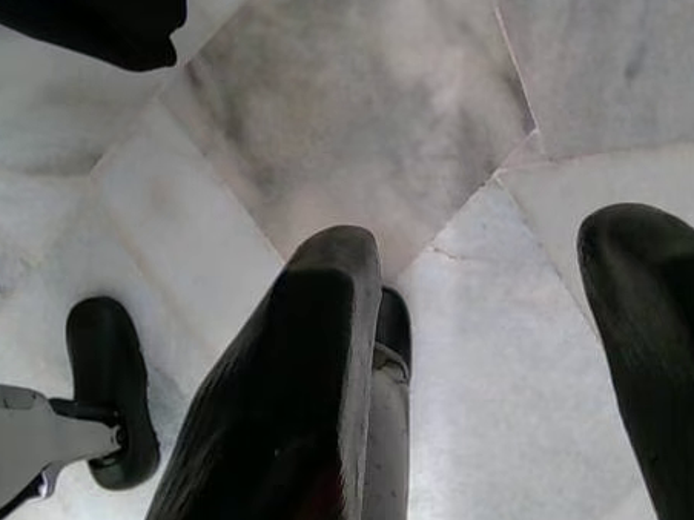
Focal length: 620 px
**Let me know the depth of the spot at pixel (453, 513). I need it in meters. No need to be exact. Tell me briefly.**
Approximately 0.65 m.

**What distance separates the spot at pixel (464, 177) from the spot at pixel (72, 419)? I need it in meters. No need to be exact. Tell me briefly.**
Roughly 0.42 m in a straight line.

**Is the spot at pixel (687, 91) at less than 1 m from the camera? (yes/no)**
yes

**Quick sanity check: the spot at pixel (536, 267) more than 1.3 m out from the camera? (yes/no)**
no

